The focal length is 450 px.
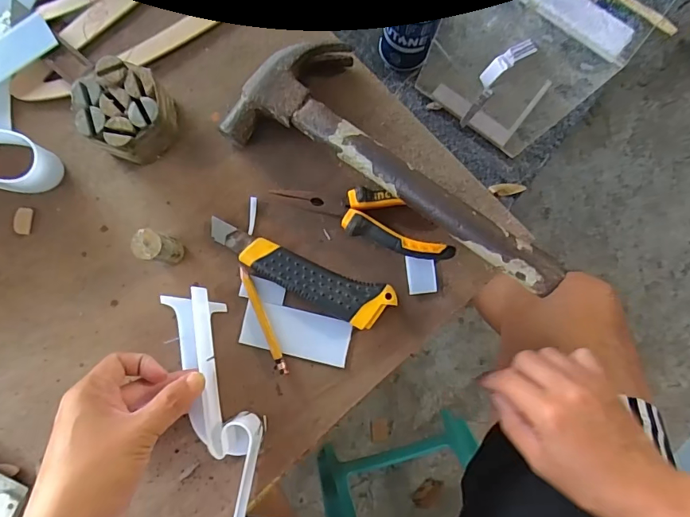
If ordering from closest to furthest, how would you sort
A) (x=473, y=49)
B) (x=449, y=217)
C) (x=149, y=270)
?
(x=449, y=217)
(x=149, y=270)
(x=473, y=49)

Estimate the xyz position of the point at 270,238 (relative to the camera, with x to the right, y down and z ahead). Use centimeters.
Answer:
(-6.6, -1.8, 39.4)

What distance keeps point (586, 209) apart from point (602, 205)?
0.034 metres

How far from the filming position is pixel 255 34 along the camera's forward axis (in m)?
0.407

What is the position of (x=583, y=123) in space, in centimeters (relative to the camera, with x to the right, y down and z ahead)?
(59.0, -33.6, 116.7)

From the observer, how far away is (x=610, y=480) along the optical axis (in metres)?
0.334

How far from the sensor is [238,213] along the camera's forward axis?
1.293 feet

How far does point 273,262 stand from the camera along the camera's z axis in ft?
1.227

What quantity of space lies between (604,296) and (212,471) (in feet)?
1.329

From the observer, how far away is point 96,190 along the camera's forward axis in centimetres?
39.6

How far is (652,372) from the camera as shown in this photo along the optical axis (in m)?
1.149

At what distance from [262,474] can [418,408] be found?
813 mm

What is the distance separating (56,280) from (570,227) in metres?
1.140

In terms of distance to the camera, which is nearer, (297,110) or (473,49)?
(297,110)

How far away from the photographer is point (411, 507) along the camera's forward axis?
109.7 centimetres

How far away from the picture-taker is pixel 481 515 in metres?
0.448

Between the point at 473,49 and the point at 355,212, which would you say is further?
the point at 473,49

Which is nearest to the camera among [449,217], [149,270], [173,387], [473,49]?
[173,387]

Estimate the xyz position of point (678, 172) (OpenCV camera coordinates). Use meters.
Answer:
(0.818, -0.213, 1.175)

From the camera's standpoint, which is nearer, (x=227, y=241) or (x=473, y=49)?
(x=227, y=241)

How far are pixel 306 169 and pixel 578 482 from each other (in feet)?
1.059

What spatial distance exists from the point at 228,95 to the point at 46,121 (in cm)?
17.5

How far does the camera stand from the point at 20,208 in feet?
1.271
